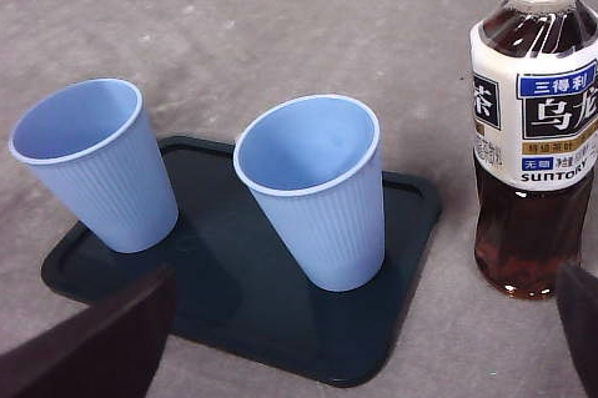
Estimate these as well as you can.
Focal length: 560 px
Query: If the gripper slid straight sideways into the bottle at [543, 50], which side of the bottle at [543, 50], as the camera sees it, would not take the hit, left or right?
Result: right
Query: If this photo were flipped vertically, which side would the bottle at [543, 50] be on, left or right?
Result: right
